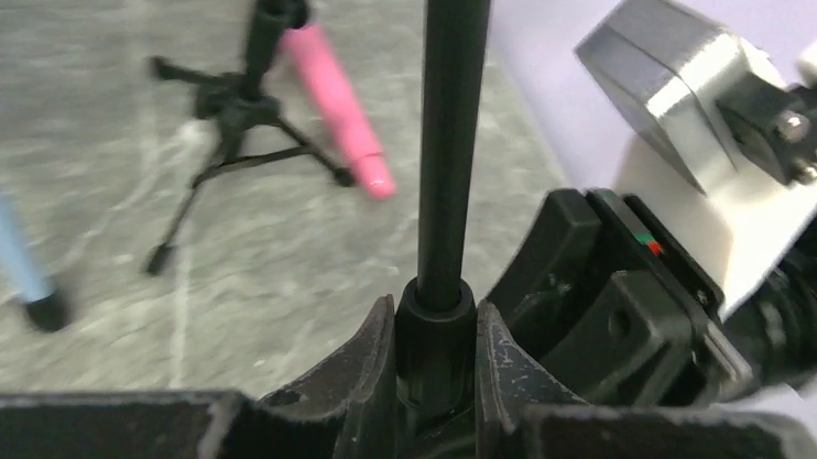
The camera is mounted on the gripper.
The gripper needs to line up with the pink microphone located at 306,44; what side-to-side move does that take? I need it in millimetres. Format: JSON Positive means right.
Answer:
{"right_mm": -135}
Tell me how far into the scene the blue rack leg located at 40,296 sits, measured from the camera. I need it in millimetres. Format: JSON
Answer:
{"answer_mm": 248}
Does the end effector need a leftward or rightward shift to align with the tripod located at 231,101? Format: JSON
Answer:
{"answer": "left"}
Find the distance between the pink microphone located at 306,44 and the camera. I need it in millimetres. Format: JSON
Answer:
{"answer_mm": 408}
